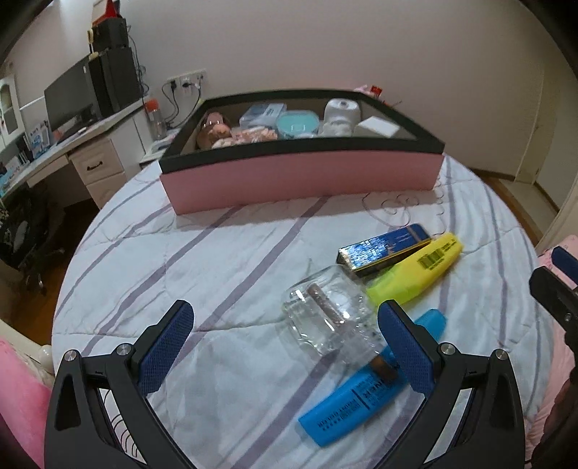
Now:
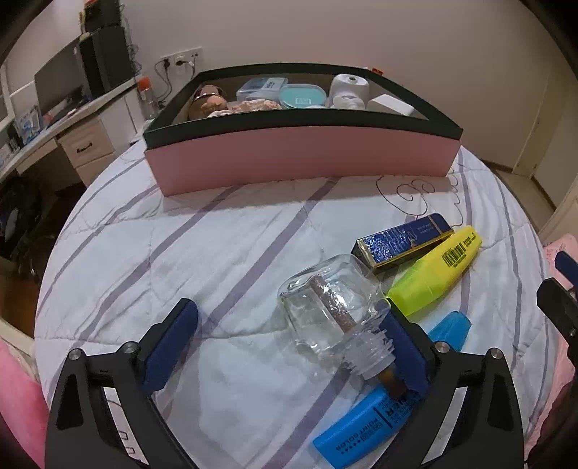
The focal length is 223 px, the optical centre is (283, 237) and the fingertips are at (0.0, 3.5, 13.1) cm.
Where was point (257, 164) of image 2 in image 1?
[256, 187]
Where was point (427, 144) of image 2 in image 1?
[410, 162]
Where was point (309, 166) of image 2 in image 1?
[302, 187]
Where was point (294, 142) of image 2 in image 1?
[288, 168]
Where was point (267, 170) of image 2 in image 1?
[265, 192]
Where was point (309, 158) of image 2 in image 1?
[301, 181]
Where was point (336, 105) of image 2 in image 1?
[325, 132]
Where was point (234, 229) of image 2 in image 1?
[236, 243]
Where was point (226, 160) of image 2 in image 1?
[230, 184]
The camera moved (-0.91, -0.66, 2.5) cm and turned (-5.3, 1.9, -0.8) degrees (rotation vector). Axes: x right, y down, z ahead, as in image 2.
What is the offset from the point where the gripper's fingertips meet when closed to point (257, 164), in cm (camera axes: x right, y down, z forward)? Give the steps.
In image 1: (256, 187)
Lens distortion: small
Without the rotation = (256, 187) rotated by (5.3, -1.9, 0.8) degrees = (249, 164)
Parallax in x = 249 - 257 = -8 px, too small to triangulate
Estimated depth: about 15.6 cm
Right of the camera: about -1.9 cm
Down from the camera: about -5.3 cm
From the fingertips = (right, down, depth) - fingertips = (-1.9, -5.3, 15.6) - (0.0, 3.5, 13.1) = (-1.9, -8.8, 2.5) cm
Between the fingers? no
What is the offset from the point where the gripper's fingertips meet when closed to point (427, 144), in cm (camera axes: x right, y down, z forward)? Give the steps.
In image 1: (410, 162)
Lens distortion: too large to triangulate
Estimated depth: about 15.2 cm
Right of the camera: about 12.5 cm
Down from the camera: about -8.1 cm
From the fingertips = (right, down, depth) - fingertips = (12.5, -8.1, 15.2) - (0.0, 3.5, 13.1) = (12.5, -11.6, 2.1) cm
Between the fingers? no
